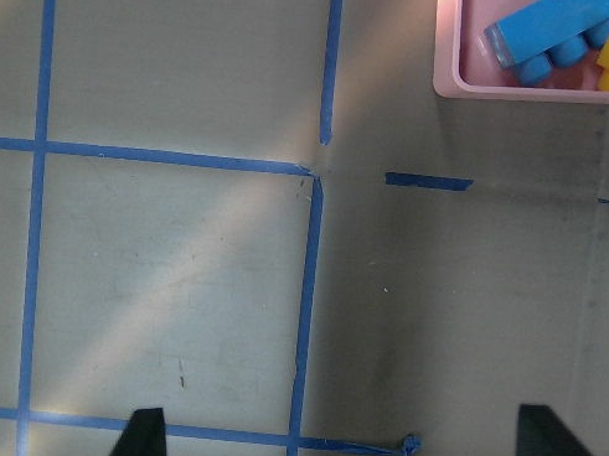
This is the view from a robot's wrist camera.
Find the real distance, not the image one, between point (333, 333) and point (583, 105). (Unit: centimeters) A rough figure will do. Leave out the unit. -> 29
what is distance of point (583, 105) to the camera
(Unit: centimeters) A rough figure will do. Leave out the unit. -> 48
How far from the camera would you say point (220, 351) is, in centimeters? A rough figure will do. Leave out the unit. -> 51
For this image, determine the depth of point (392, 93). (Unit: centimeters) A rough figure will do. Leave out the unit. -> 48
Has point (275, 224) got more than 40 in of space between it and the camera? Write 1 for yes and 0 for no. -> 0
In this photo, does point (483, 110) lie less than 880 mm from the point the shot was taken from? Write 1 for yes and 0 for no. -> 1
